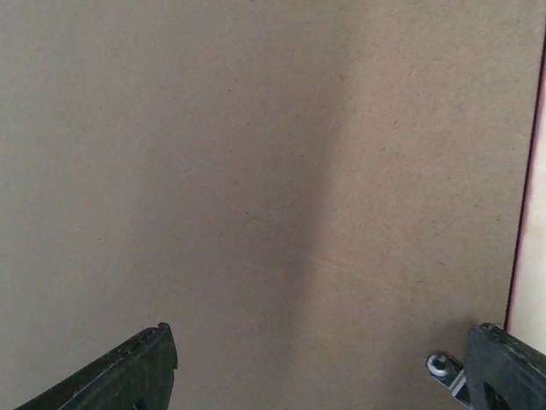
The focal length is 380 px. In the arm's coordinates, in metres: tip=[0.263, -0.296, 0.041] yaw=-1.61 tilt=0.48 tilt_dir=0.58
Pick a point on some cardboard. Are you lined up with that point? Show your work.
Cardboard: pixel (233, 170)
Where the gripper would land: (336, 320)
Error right in the picture ≈ -0.034 m
Error up in the picture ≈ 0.046 m
Picture right, in the arm's axes = (cos(yaw), sin(yaw)) = (cos(-1.61), sin(-1.61)) = (-0.039, -0.999)
Picture up, in the arm's axes = (-sin(yaw), cos(yaw)) = (0.999, -0.039)
Move = error right · picture right + error up · picture up = -0.034 · (-0.039, -0.999) + 0.046 · (0.999, -0.039) = (0.047, 0.032) m
Goal = tip + move = (0.263, -0.296) + (0.047, 0.032) = (0.310, -0.264) m
Distance to move = √(0.047² + 0.032²) = 0.057 m
Lined up (within 0.02 m)? 0.057 ≥ 0.02, so no
